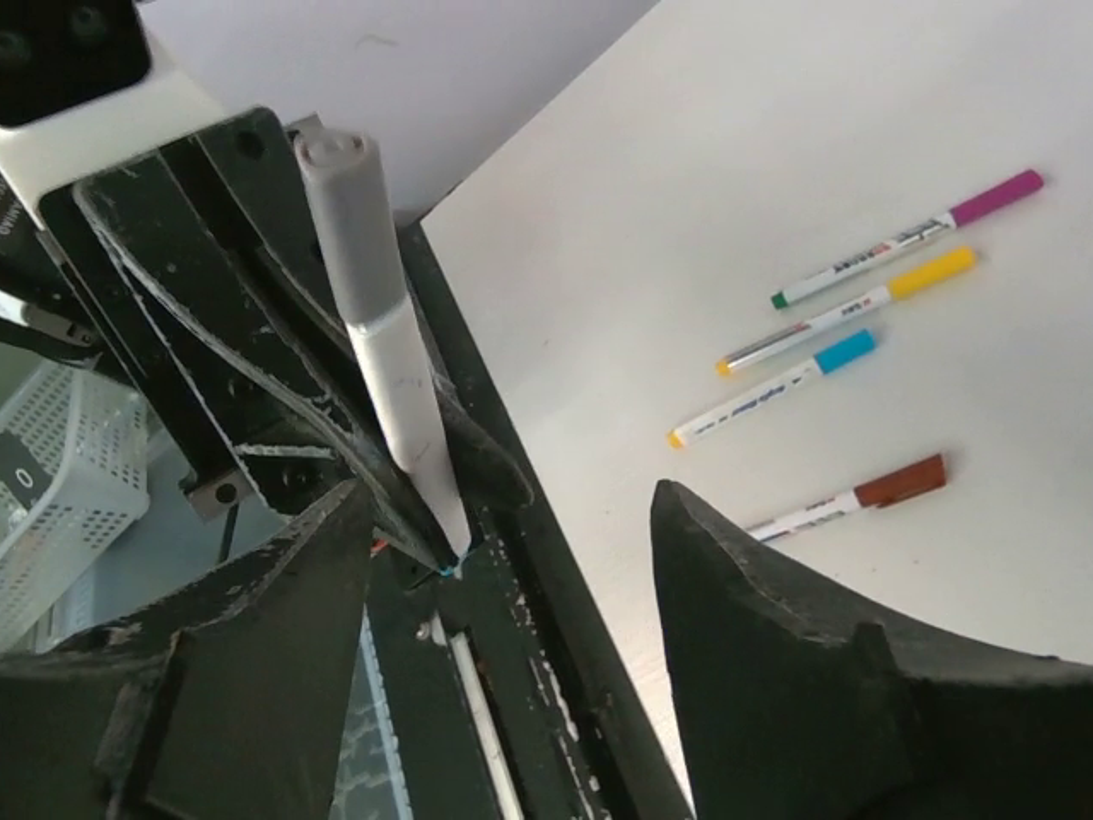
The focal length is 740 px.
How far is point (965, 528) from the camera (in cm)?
32.9
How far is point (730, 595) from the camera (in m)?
0.09
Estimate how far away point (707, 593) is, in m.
0.10
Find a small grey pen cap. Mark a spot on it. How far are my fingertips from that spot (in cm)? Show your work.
Where the fingertips would meet: pixel (512, 494), depth ≈ 14.9 cm
Small grey pen cap: pixel (340, 163), depth ≈ 10.6 cm
Ahead = object depth − fingertip depth = 10.6 − 14.9 = -4.3 cm
Right of the fingertips ≈ -2.4 cm
Down from the fingertips ≈ -5.2 cm
Distance = √(ahead² + right² + down²) = √((-4.3)² + (-2.4)² + (-5.2)²) = 7.2 cm
